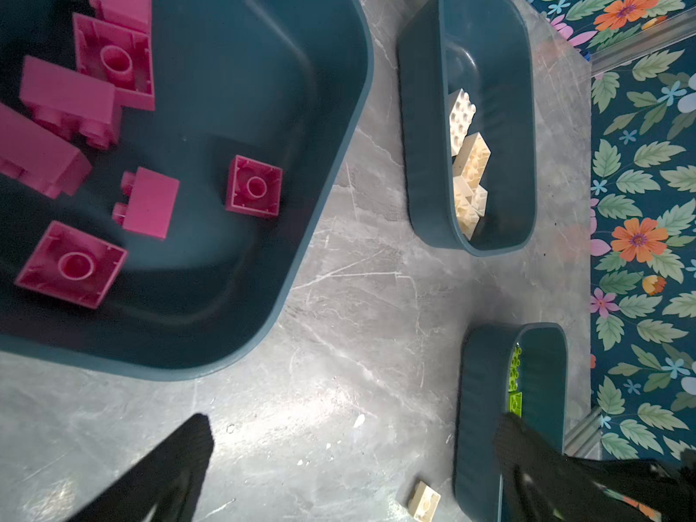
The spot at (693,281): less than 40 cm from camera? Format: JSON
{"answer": false}
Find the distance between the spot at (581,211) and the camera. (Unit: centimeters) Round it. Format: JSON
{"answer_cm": 59}
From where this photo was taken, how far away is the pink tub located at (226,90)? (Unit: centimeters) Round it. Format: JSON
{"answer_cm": 21}
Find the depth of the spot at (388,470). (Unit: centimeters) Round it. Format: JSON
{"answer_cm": 30}
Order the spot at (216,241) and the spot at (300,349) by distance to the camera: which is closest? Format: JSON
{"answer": "spot at (216,241)"}
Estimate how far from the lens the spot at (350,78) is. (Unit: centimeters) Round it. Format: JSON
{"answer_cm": 21}
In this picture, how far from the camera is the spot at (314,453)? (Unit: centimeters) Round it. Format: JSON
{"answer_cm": 25}
